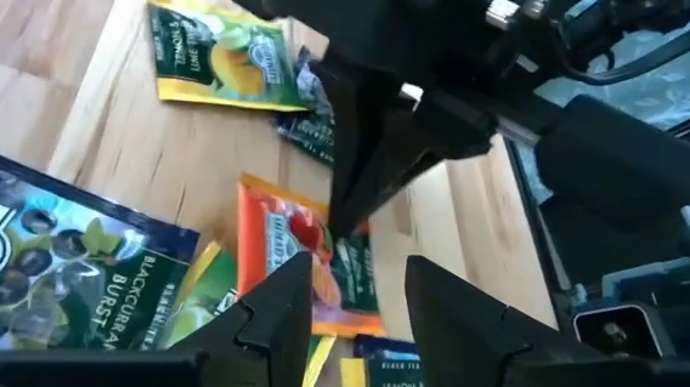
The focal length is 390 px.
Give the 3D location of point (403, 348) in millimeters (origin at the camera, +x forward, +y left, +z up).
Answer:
(185, -28, -74)

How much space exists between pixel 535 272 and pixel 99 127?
29.4 centimetres

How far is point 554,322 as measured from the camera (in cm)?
28.3

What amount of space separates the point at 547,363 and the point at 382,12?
0.280 ft

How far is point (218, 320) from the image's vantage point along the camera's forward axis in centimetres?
6.5

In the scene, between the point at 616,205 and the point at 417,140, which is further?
the point at 417,140

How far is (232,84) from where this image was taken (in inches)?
7.67

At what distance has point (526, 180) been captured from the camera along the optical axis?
36.5 cm

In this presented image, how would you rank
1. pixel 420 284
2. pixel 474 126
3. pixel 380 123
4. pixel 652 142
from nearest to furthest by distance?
pixel 420 284 → pixel 652 142 → pixel 474 126 → pixel 380 123

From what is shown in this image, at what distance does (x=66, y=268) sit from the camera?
0.391 ft

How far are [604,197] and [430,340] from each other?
0.248ft

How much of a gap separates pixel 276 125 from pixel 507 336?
6.44 inches

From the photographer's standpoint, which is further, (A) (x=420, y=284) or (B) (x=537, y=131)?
(B) (x=537, y=131)

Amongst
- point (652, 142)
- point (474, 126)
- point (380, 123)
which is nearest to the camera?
point (652, 142)

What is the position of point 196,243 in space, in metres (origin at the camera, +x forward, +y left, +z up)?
(0.148, 0.057, -0.019)

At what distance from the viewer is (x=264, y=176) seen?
18.6 cm

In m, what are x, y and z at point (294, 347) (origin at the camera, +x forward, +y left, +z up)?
(0.075, 0.010, -0.030)

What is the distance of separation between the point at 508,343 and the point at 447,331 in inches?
0.71

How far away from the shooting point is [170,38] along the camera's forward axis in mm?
185

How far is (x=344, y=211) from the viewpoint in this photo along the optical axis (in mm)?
186

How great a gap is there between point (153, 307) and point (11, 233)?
0.047m

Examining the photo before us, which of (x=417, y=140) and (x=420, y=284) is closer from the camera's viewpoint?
(x=420, y=284)

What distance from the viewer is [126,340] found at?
0.120 meters
